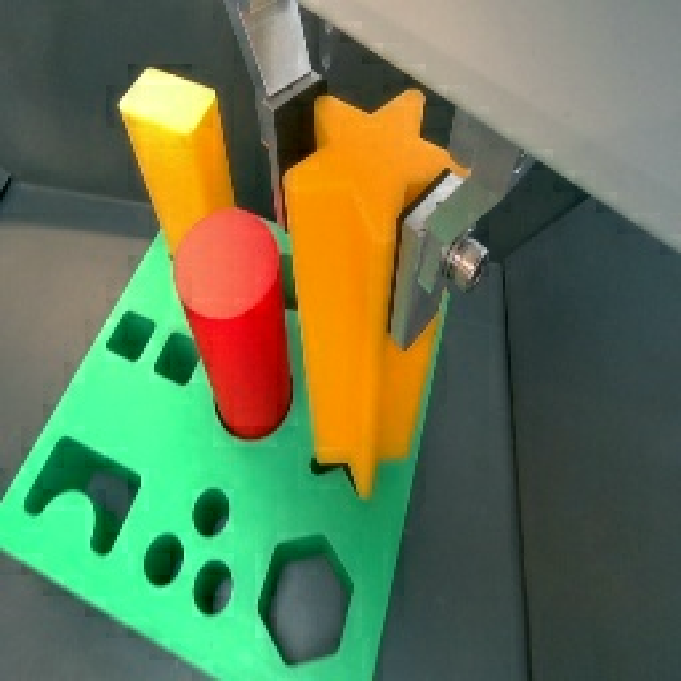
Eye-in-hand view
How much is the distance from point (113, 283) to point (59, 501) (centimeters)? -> about 17 cm
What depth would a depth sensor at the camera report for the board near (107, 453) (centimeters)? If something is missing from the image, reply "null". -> about 26 cm
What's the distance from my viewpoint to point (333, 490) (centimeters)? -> about 25 cm
